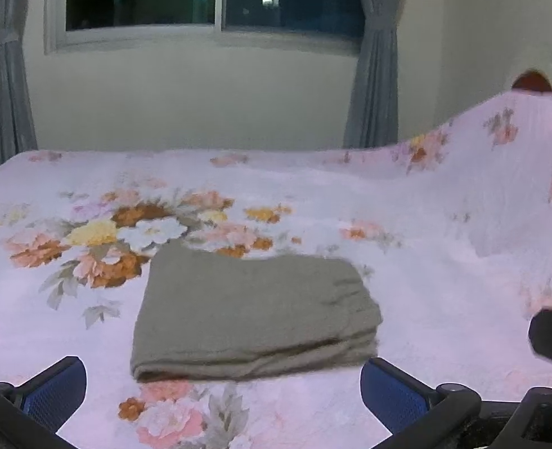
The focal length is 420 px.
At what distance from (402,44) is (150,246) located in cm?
197.2

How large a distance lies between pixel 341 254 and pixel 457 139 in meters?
0.556

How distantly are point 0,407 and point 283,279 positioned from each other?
20.37 inches

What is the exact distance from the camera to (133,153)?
54.14 inches

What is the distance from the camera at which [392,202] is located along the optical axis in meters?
1.034

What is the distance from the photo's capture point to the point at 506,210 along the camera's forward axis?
2.658 feet

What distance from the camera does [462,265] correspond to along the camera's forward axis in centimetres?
76.6

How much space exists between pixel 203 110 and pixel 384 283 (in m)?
1.654

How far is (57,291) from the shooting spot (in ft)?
1.902

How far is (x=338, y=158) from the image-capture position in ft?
4.768

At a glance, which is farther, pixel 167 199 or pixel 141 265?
pixel 167 199

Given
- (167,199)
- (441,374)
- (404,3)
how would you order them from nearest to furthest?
(441,374), (167,199), (404,3)

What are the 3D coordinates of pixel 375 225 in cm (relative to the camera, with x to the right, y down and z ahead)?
(21.7, -0.1, 89.8)

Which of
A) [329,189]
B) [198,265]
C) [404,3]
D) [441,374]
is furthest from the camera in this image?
[404,3]

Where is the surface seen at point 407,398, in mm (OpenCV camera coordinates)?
(38, 47, 107)

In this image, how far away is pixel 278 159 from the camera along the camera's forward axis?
139.0cm

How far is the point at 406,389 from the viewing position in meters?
0.110

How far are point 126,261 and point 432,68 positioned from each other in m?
2.141

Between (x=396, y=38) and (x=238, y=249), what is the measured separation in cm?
183.1

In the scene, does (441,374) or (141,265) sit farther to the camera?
(141,265)

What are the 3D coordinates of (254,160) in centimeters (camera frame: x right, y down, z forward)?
(-6.9, -20.9, 135.8)

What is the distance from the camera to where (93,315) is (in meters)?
0.537

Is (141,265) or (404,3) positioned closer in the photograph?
(141,265)
